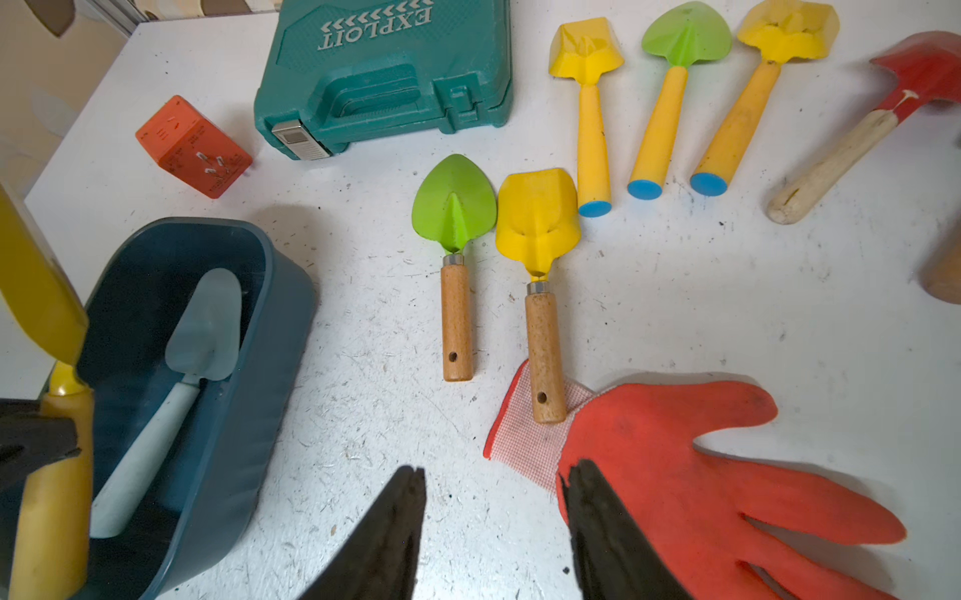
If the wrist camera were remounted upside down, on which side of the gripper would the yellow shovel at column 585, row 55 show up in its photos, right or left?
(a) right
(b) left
b
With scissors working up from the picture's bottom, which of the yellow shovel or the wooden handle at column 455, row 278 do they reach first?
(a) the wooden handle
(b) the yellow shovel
a
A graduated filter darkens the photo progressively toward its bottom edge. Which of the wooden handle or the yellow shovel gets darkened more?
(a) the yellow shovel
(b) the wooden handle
b
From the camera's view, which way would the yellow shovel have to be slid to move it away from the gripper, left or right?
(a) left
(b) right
b
